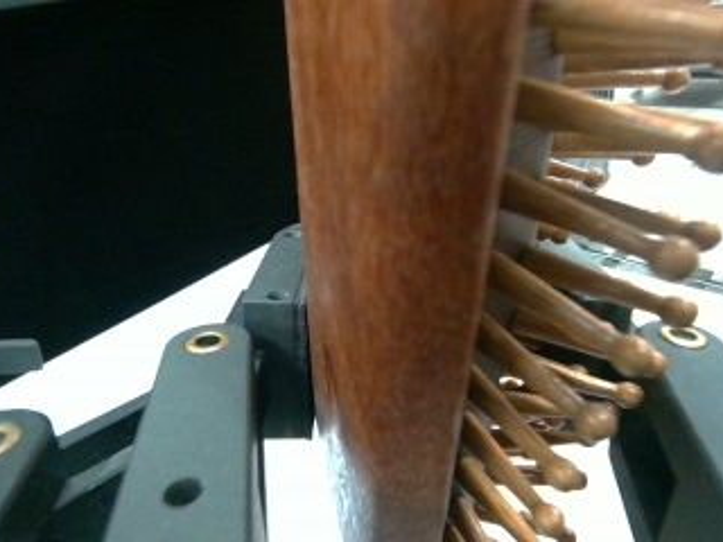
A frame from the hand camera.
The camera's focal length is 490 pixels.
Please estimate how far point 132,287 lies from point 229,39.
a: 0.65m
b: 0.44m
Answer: a
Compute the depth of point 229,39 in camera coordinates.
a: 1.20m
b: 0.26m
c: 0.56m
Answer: a
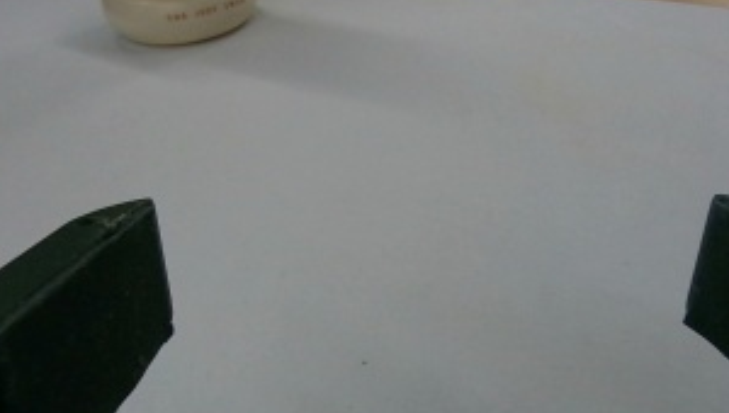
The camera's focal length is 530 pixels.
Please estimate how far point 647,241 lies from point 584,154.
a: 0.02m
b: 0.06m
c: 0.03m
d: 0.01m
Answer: b
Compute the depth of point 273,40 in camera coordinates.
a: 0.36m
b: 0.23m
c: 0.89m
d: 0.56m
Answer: a
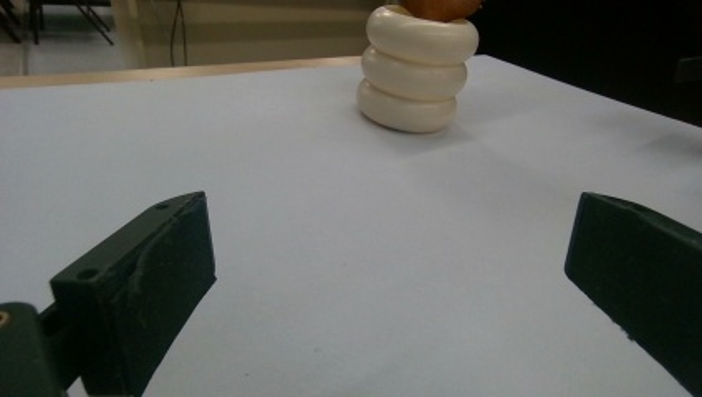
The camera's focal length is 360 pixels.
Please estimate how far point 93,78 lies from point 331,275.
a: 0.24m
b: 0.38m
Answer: b
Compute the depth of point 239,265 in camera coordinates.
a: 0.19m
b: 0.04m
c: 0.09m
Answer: a
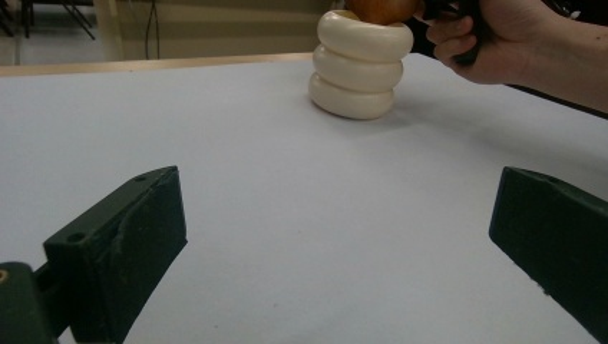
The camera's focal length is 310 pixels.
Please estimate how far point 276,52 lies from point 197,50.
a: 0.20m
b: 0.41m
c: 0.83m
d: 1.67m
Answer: b
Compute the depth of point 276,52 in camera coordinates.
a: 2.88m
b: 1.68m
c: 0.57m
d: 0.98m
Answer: b
